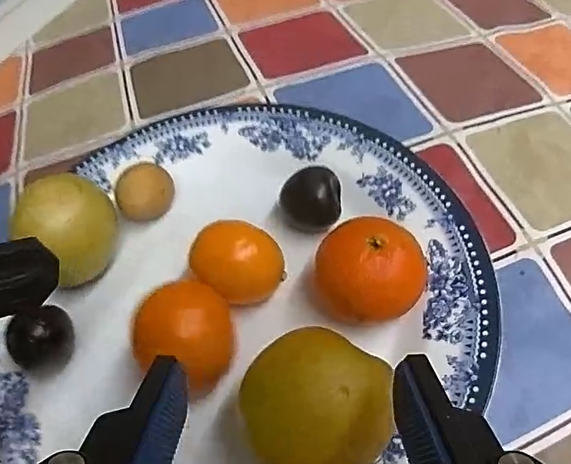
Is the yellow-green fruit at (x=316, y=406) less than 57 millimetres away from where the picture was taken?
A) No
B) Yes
A)
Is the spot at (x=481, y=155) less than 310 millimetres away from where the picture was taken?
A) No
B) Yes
B)
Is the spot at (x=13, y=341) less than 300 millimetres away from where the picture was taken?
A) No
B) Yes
B)
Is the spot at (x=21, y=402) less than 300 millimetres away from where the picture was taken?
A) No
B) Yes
B)
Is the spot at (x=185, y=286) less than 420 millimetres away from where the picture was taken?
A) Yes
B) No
A)
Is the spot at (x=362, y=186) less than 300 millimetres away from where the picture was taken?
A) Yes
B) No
A)
